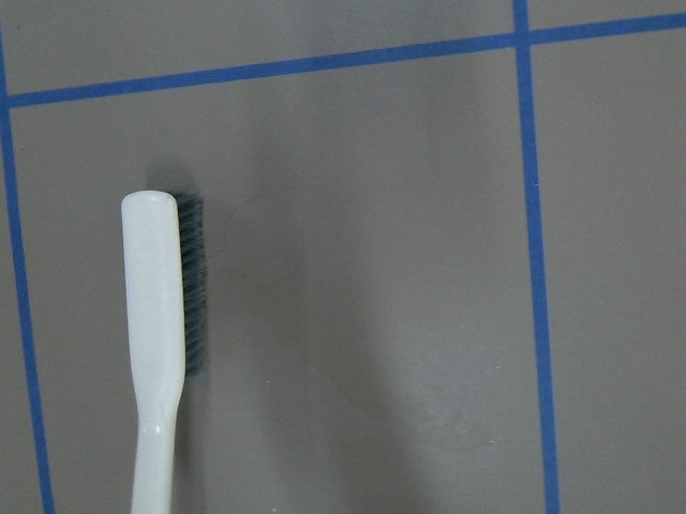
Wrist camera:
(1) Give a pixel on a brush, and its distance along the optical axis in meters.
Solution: (155, 311), 0.33 metres
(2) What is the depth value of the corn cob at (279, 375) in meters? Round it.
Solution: There isn't a corn cob in this view.
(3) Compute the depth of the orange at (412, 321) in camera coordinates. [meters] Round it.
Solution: I don't see an orange.
